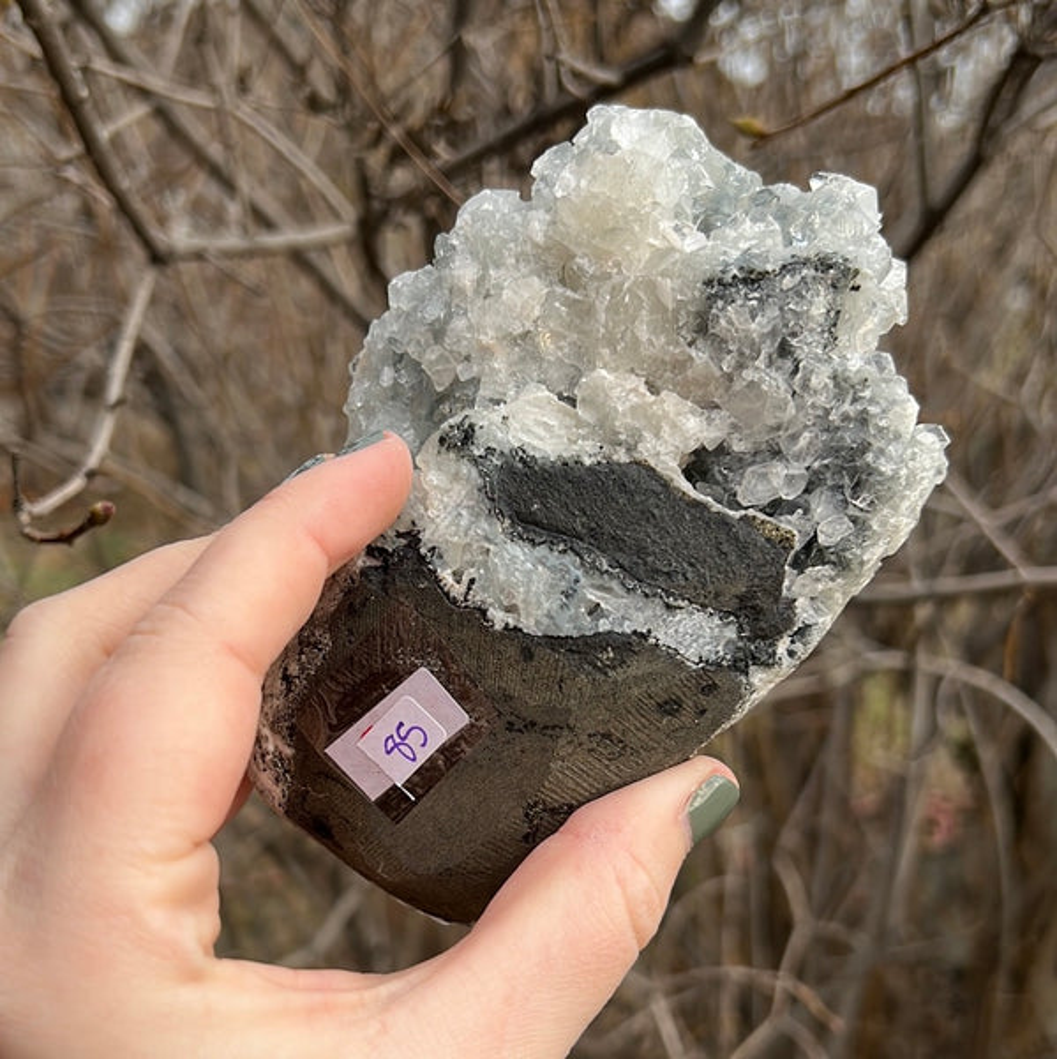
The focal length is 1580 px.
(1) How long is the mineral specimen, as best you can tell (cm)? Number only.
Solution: 13.1
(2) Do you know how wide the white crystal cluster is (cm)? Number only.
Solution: 9.2
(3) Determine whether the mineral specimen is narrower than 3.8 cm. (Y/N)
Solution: N.
